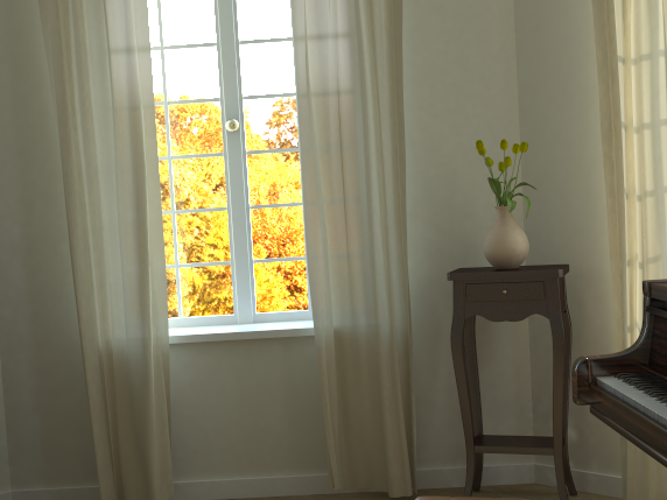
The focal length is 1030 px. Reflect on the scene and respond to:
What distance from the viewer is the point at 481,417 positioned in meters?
5.11

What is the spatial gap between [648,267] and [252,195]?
2.05 metres

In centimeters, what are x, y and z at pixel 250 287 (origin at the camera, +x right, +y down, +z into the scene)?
(-45, 20, 550)

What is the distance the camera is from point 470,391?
5.12 meters

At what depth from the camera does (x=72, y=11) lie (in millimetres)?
4941

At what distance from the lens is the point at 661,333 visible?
342cm

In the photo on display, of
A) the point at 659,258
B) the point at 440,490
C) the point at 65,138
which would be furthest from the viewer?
the point at 440,490

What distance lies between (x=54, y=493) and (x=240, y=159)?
199cm

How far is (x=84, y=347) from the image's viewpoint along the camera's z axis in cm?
496

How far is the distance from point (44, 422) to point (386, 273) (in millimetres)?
1907

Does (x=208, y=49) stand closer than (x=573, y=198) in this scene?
No

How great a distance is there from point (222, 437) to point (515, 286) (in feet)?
5.49

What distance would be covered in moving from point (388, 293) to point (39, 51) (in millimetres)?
2120

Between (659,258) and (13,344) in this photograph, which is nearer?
(659,258)

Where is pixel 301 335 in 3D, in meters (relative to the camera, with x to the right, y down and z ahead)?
(-0.16, 0.43, 5.18)

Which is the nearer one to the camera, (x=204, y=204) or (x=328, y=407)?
(x=328, y=407)

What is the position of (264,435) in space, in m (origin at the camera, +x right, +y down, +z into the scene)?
(-0.35, 0.95, 5.25)

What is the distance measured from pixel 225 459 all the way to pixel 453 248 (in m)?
1.58

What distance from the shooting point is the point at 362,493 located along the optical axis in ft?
17.2

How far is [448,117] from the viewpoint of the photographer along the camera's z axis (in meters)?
5.20

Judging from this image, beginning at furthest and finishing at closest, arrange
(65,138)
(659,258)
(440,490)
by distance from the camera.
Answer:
1. (440,490)
2. (65,138)
3. (659,258)

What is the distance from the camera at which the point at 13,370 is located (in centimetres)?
519

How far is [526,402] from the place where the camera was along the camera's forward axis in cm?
529
